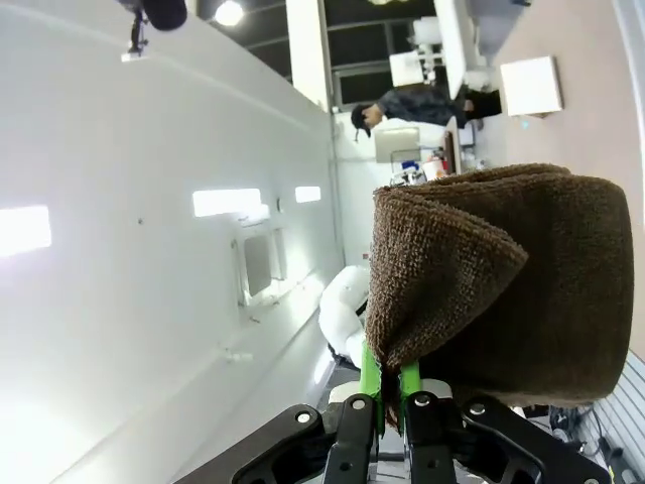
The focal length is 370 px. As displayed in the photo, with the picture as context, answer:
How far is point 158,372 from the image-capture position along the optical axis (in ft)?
6.443

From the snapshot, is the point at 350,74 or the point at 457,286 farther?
the point at 350,74

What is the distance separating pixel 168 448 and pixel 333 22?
6290mm

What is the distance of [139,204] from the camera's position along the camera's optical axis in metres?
1.945

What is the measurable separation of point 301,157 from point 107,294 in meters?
3.441

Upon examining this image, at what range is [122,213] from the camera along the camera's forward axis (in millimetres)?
1812

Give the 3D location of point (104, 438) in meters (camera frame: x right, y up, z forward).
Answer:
(-1.065, -0.928, 1.466)

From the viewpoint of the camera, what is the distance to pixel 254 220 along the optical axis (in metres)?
3.311

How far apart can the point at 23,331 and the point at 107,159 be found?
991 millimetres

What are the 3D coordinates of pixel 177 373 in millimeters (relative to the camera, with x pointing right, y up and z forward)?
(-875, -760, 2126)

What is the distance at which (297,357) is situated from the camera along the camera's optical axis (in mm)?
3996

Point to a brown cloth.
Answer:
(504, 282)

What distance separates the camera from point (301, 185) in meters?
4.589

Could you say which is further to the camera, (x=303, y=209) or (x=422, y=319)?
(x=303, y=209)

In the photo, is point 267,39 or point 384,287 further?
point 267,39

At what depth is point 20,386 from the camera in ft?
3.557

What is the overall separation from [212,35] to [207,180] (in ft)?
4.237

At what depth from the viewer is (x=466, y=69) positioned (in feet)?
4.959
